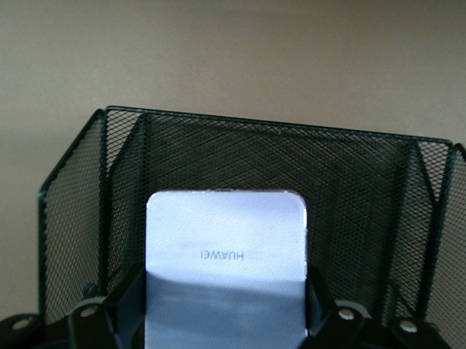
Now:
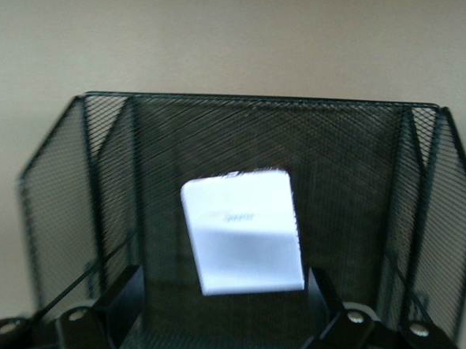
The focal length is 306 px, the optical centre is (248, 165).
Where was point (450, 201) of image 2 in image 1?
out of view
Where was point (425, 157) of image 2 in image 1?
[438, 189]
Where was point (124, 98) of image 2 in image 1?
[138, 115]
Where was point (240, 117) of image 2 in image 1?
[253, 142]
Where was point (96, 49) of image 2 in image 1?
[112, 65]
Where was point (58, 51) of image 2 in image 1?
[72, 64]
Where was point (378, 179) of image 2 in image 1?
[384, 208]
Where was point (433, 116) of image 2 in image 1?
[446, 151]
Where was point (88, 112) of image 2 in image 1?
[109, 126]
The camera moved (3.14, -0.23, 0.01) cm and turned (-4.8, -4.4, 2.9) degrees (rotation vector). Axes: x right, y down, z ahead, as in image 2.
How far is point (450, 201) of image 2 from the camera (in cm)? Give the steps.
In image 1: out of view, so can't triangulate
Depth by eye ≈ 17.2 cm
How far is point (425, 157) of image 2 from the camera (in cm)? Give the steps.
In image 1: (438, 189)
Lens distortion: small
Corrected for the turn = (438, 189) rotated by (4.8, 4.4, -2.9) degrees = (472, 153)
Disparity in x = 472 − 425 = 47 px
Pixels from centre = 472 − 248 = 224 px
Depth = (focal length × move right − pixels from centre × move ahead) / disparity = (306 × 3.14 − 224 × 0.01) / 47 = (960.84 − 2.24) / 47 = 958.6 / 47 = 20.4 cm
